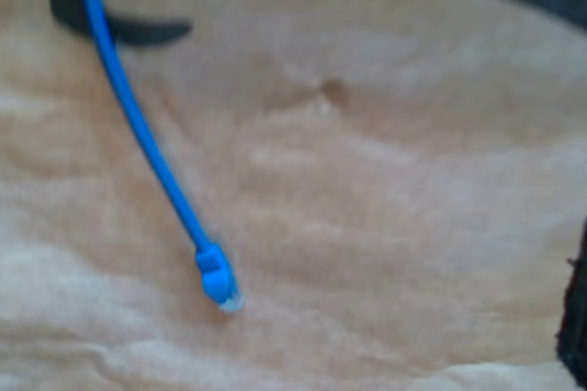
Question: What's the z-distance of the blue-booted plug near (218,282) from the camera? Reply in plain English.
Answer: It's about 30.7 cm away.

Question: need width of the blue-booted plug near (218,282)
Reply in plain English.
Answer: It measures about 1.5 cm.

